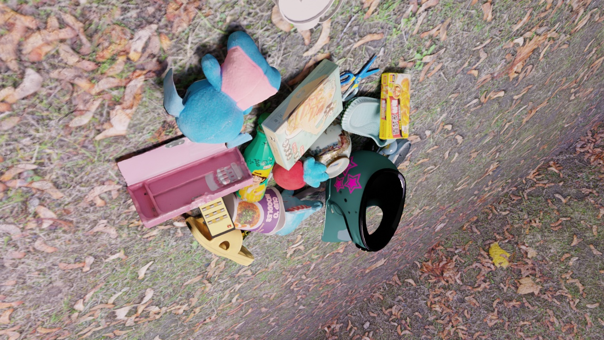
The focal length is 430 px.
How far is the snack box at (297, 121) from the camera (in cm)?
87.9
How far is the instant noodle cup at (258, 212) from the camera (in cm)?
103.3
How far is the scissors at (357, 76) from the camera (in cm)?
95.7
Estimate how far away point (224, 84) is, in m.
0.68
